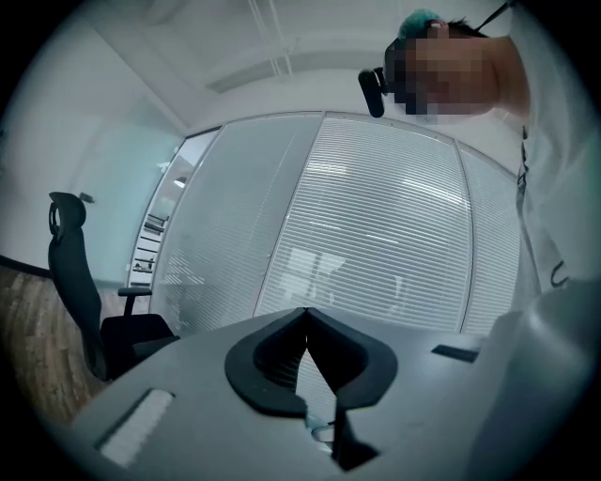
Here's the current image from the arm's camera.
(1) Point (302,200) or point (410,248): which one is nearer the camera?
Solution: point (410,248)
(2) Depth of point (276,120) minus depth of point (325,154) (mm)? Just the number.
Solution: 201
(3) Checking: how far is point (322,276) from my camera right now (mm)? Just the number.
Solution: 669
(4) How much farther away does point (208,239) sit than point (300,239) (mm)? Just the number.
Solution: 140
(5) How distant is point (208,239) from point (322,276) (mm)? Just the number.
Solution: 803
(6) What's the as-the-crow-flies distance from point (302,200) to point (410,248) (mm)? Just the number.
Solution: 626
